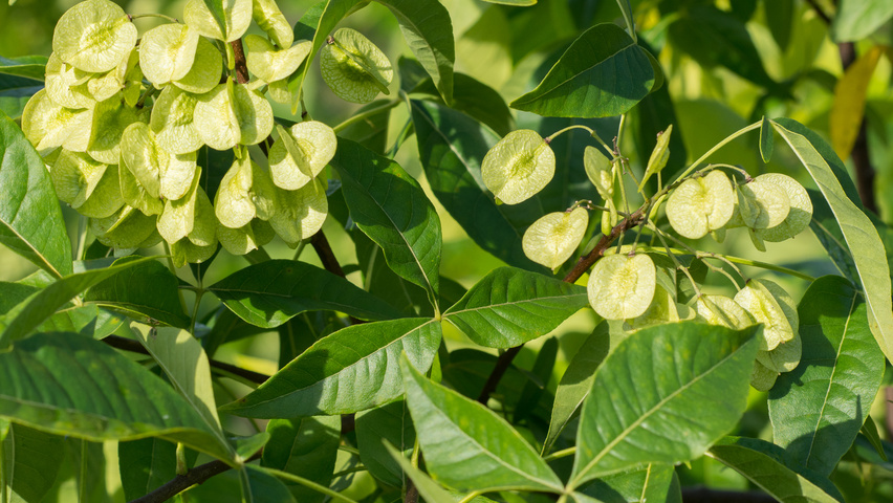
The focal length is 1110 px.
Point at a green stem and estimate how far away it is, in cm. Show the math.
Location: (366, 114)
Edges: (333, 129), (400, 100)
Size in pixels = sqrt((400 - 333)^2 + (129 - 100)^2) = 73 px
True size: about 2.5 cm
Distance from the camera = focal length * true size / size in pixels = 1110 * 2.5 / 73 = 38.0 cm
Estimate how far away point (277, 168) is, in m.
0.302
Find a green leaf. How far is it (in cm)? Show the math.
Location: (344, 372)
Edges: (220, 410), (438, 332)
Size in pixels = sqrt((438 - 220)^2 + (410 - 332)^2) = 232 px
True size: about 6.3 cm
Distance from the camera = focal length * true size / size in pixels = 1110 * 6.3 / 232 = 30.1 cm
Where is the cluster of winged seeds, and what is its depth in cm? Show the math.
Location: (689, 218)
Edges: (484, 165), (796, 306)
Size in pixels = sqrt((796 - 484)^2 + (306 - 165)^2) = 342 px
True size: about 9.4 cm
Distance from the camera = focal length * true size / size in pixels = 1110 * 9.4 / 342 = 30.5 cm
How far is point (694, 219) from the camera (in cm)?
29.8
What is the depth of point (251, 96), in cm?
29.9
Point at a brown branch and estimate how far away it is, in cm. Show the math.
Location: (568, 278)
Edges: (478, 401), (639, 209)
Size in pixels = sqrt((639 - 478)^2 + (401 - 209)^2) = 251 px
True size: about 7.3 cm
Distance from the camera = focal length * true size / size in pixels = 1110 * 7.3 / 251 = 32.3 cm
